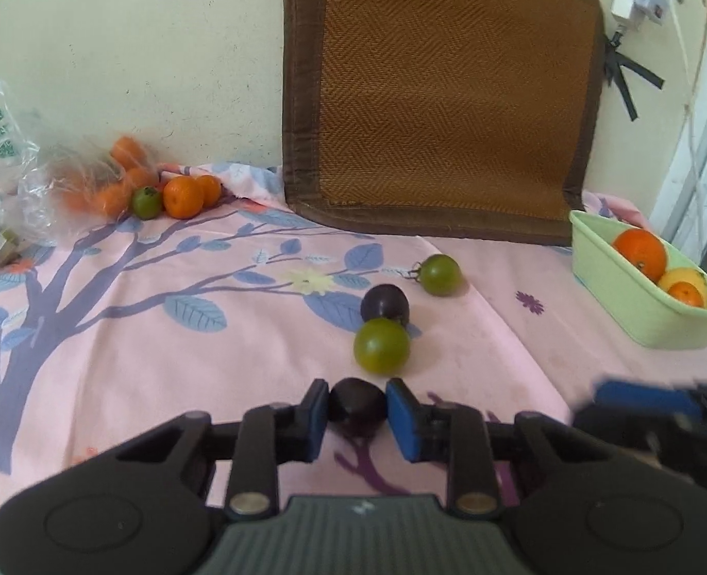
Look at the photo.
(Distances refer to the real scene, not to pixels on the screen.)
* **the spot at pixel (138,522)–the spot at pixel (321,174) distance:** 38 centimetres.
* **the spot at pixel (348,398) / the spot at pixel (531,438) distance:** 7 centimetres.
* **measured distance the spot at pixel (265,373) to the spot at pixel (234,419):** 3 centimetres.
